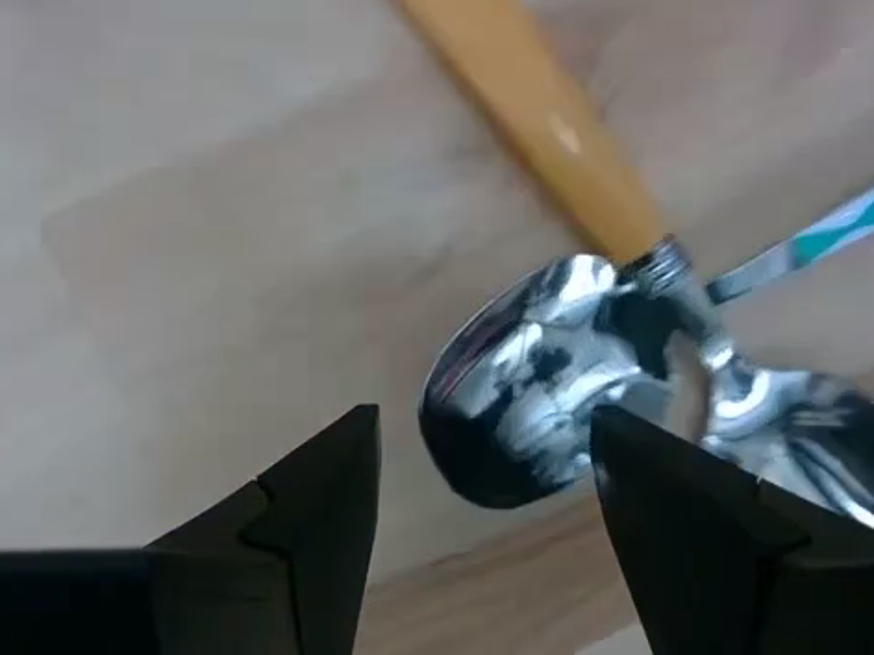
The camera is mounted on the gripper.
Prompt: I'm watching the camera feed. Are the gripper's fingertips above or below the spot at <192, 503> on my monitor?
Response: above

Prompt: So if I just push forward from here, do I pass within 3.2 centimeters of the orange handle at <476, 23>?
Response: no

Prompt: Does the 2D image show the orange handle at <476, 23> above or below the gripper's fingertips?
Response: above

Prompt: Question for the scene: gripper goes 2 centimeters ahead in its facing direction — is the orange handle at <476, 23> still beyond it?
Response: yes

